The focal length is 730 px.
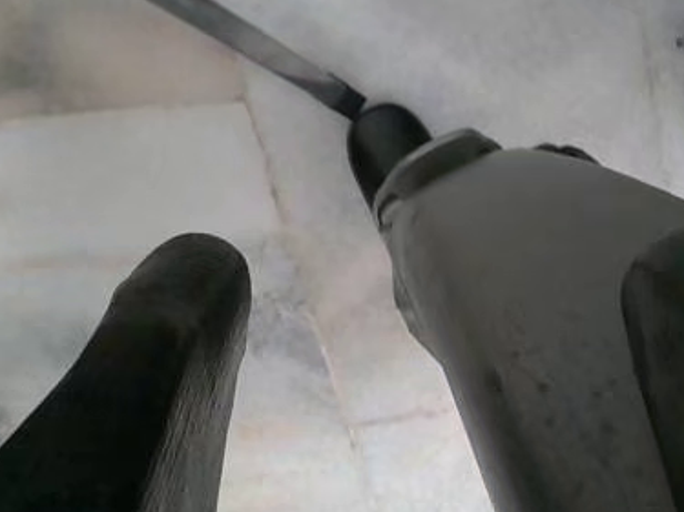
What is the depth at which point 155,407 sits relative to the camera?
2.56 inches

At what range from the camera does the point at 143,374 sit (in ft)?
0.22

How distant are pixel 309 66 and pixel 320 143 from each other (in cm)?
8.3

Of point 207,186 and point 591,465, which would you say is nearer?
point 591,465

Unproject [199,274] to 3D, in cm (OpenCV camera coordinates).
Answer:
(-1.7, 0.2, 9.0)

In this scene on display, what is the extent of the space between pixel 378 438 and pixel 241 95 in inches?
12.46

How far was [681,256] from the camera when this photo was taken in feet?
0.30

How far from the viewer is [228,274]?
0.313ft

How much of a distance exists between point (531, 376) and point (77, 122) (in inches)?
21.23

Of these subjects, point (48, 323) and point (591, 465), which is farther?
point (48, 323)

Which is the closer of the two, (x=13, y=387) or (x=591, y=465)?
(x=591, y=465)

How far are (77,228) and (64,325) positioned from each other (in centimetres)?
8.4

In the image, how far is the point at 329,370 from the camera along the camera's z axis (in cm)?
63.3

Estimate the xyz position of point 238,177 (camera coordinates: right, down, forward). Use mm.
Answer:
(-83, -63, 592)

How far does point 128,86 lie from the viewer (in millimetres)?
575

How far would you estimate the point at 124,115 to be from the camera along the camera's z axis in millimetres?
581

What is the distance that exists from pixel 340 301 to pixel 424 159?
298 millimetres

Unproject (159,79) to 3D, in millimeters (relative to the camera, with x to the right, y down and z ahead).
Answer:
(-141, -138, 574)

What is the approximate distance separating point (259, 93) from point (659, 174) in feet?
1.09

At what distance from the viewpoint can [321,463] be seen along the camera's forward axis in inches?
25.78

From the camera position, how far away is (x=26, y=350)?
628 millimetres
